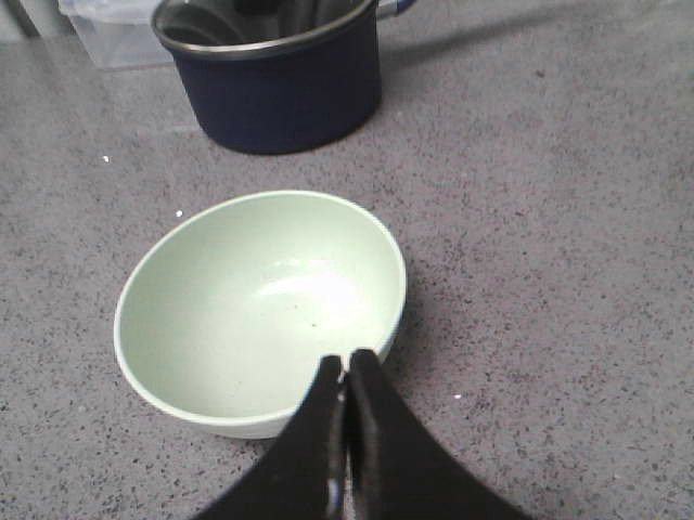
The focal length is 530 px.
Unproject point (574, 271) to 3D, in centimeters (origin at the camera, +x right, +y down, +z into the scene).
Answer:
(12.4, 1.3, 28.9)

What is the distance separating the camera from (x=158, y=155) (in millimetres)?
454

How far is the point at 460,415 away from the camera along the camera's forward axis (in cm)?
24.2

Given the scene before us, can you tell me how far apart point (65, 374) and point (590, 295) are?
0.899 ft

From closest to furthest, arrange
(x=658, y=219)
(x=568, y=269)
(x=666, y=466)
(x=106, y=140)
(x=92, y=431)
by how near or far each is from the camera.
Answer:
1. (x=666, y=466)
2. (x=92, y=431)
3. (x=568, y=269)
4. (x=658, y=219)
5. (x=106, y=140)

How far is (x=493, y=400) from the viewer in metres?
0.243

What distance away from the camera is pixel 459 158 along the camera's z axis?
1.282 ft

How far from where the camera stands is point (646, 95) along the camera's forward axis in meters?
0.410

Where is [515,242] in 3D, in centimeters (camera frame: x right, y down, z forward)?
(10.2, -0.3, 31.6)

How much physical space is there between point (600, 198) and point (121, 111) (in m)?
0.429

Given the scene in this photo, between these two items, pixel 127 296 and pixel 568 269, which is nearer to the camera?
pixel 127 296

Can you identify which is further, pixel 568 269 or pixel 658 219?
pixel 658 219

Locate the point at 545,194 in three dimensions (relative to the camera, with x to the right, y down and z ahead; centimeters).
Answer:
(13.1, -3.4, 34.6)

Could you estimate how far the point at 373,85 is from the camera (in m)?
0.431

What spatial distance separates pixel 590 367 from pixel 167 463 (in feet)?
0.650

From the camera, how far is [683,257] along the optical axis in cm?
28.5

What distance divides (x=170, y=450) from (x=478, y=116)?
325 mm

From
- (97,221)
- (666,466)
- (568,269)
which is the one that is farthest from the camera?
(97,221)

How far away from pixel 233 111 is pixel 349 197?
11.2cm

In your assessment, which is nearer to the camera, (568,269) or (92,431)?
(92,431)

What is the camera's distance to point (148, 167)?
443 mm

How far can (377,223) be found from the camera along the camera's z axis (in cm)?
26.5
